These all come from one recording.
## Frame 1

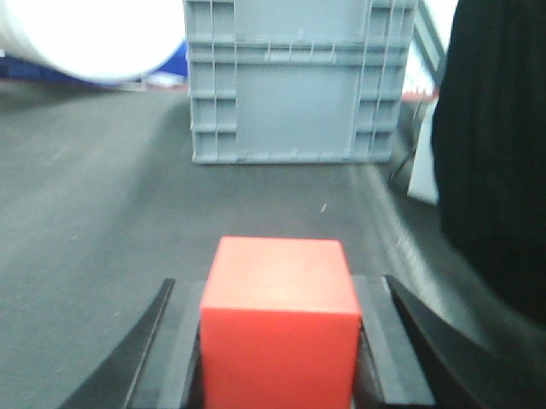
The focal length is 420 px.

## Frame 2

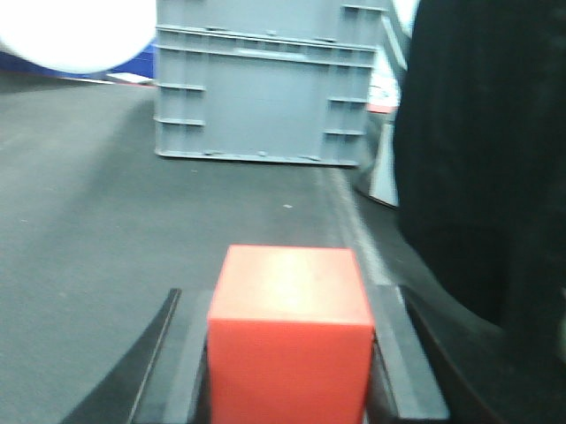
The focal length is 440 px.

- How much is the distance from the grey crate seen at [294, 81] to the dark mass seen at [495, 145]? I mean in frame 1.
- 47.5 centimetres
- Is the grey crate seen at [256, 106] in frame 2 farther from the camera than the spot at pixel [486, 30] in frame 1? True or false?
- true
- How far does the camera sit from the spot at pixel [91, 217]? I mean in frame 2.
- 61.0 centimetres
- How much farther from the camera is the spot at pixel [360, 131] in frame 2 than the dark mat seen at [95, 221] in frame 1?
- 25.1 centimetres
